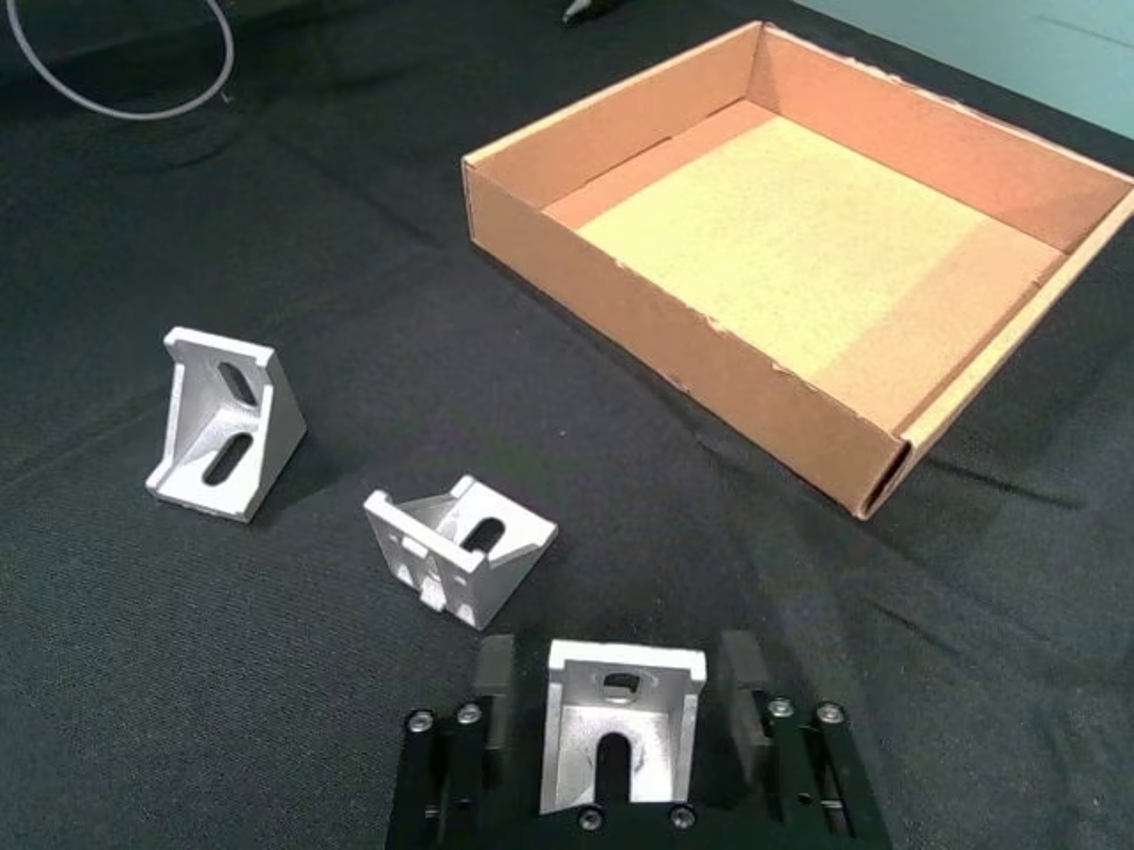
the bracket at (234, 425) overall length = 5.5 cm
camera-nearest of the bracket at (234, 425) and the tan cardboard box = the bracket
